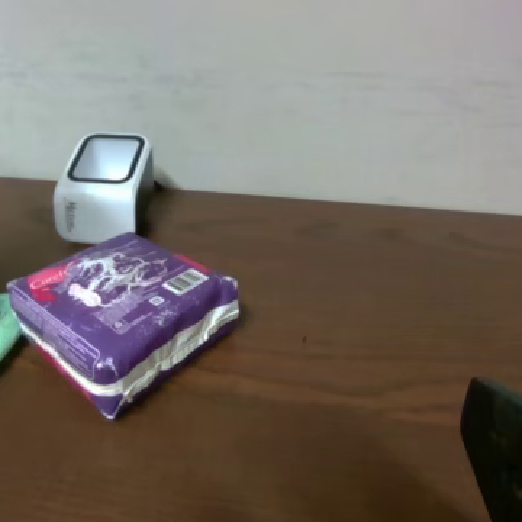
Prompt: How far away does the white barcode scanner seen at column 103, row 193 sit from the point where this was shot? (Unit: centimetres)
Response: The camera is 46.8 centimetres from the white barcode scanner seen at column 103, row 193.

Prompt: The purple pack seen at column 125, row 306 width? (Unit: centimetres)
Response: Approximately 11.8 centimetres.

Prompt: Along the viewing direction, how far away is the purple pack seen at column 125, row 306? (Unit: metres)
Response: About 0.310 metres from the camera.

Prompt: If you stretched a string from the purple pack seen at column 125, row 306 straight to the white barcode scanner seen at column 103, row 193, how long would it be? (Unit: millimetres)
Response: About 192 millimetres apart.

